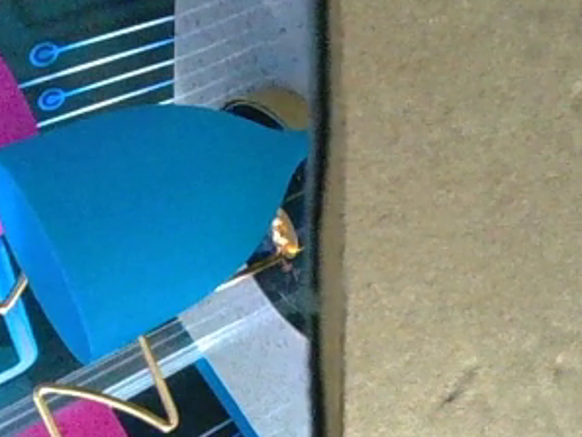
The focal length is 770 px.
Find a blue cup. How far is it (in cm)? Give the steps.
Position in the image: (134, 208)
Endpoints: (125, 110), (201, 299)
Size in the image = sqrt((201 - 125)^2 + (299 - 110)^2) = 204 px
True size: about 7.3 cm
Distance = focal length * true size / size in the image = 770 * 7.3 / 204 = 27.6 cm
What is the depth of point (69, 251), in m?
0.236
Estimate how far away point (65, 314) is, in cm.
28.2
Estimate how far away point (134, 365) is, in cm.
79.3
